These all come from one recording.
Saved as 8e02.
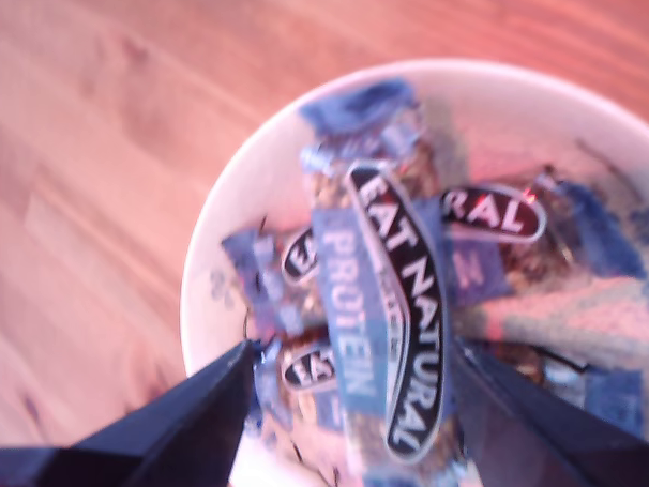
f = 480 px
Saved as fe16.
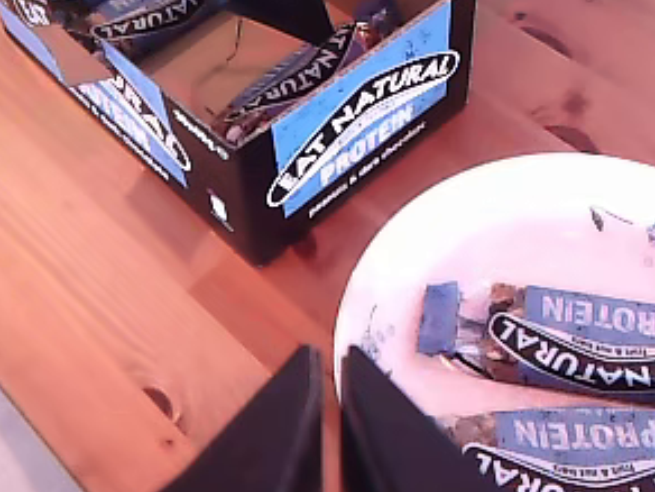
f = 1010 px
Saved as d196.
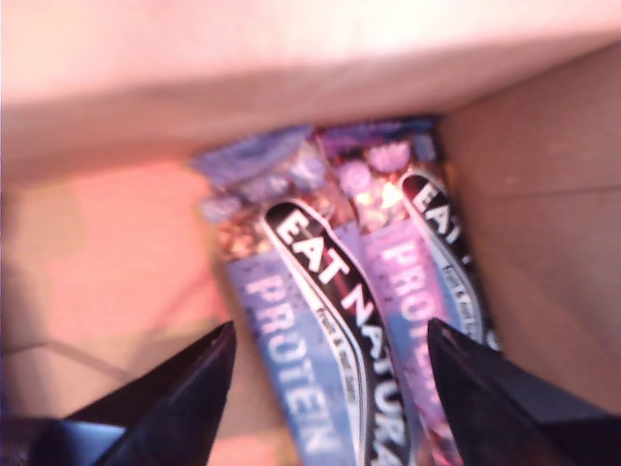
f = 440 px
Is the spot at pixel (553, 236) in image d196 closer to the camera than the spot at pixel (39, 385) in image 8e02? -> Yes
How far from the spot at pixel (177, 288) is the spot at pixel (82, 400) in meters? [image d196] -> 0.042m
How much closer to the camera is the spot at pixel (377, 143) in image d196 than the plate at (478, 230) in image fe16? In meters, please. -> 0.310m
